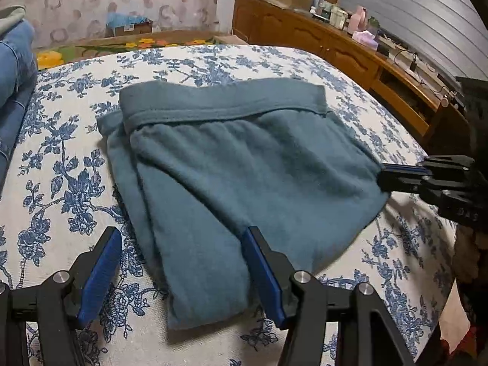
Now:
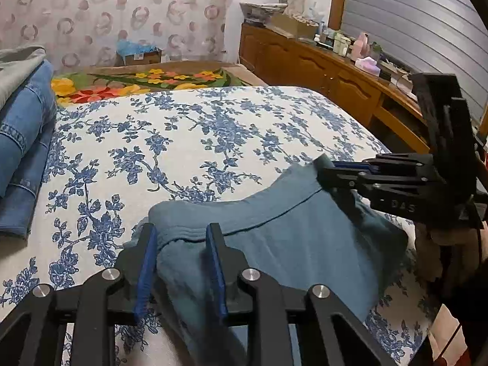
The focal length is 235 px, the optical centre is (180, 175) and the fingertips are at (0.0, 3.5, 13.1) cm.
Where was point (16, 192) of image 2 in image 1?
out of view
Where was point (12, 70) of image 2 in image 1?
out of view
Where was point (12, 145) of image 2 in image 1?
out of view
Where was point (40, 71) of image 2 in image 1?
[18, 29]
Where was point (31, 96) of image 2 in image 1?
[5, 50]
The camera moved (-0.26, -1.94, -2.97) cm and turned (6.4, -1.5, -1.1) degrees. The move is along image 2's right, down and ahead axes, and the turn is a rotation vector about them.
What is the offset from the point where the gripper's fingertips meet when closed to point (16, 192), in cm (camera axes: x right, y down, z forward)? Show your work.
In image 1: out of view, so can't triangulate
Estimated depth ≈ 16.4 cm
Right of the camera ≈ -14.0 cm
Down from the camera ≈ 1.5 cm
From the fingertips = (right, down, depth) − fingertips = (-14.0, 1.5, 16.4) − (0.0, 3.5, 13.1) = (-14.0, -2.0, 3.3) cm
Between the fingers? no
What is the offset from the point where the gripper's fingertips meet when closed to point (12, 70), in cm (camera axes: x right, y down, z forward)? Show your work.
In image 1: out of view, so can't triangulate
Estimated depth ≈ 17.7 cm
Right of the camera ≈ -17.3 cm
Down from the camera ≈ -10.8 cm
From the fingertips = (right, down, depth) − fingertips = (-17.3, -10.8, 17.7) − (0.0, 3.5, 13.1) = (-17.3, -14.3, 4.6) cm
Between the fingers? no
